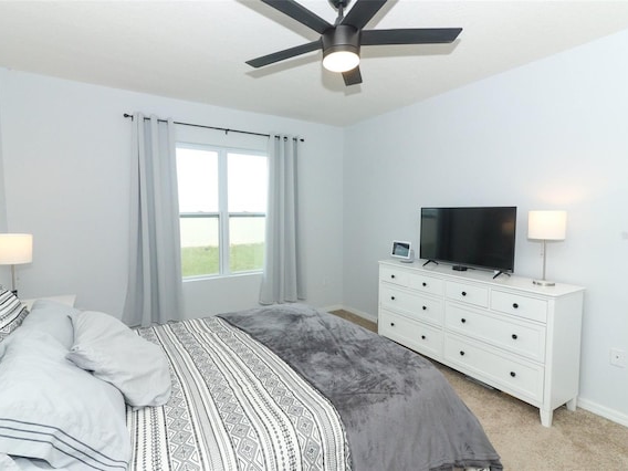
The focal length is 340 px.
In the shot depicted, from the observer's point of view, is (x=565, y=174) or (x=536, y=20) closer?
(x=536, y=20)

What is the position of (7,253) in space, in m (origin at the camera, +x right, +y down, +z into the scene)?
(-2.10, 0.12, 2.31)

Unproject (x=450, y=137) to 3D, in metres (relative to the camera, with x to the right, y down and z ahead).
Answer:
(1.36, -0.97, 3.46)

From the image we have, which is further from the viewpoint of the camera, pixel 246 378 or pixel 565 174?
pixel 565 174

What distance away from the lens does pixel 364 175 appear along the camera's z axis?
453 cm

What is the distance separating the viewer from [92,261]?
10.8ft

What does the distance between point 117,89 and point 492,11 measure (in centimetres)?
322

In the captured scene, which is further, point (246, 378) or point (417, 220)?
point (417, 220)

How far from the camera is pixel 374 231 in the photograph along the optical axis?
4.42 m

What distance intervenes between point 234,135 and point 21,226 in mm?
2228

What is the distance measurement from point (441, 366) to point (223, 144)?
3.24 meters

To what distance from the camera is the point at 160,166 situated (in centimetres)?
349

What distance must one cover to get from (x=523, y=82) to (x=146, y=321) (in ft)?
13.3

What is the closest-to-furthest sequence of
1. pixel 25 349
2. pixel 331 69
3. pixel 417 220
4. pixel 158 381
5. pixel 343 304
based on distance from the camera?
1. pixel 25 349
2. pixel 158 381
3. pixel 331 69
4. pixel 417 220
5. pixel 343 304

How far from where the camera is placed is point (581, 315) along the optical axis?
8.18 ft

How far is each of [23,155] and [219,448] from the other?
318 centimetres

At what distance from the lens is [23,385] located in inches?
40.1

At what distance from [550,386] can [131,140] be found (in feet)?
13.3

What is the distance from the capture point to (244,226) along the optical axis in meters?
4.24

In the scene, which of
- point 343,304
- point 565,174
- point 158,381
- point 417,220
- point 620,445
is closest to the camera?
point 158,381

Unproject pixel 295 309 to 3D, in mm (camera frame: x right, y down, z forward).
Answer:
(-142, 568, 2658)

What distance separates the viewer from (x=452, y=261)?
320 centimetres

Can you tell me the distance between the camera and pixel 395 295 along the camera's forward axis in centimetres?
350
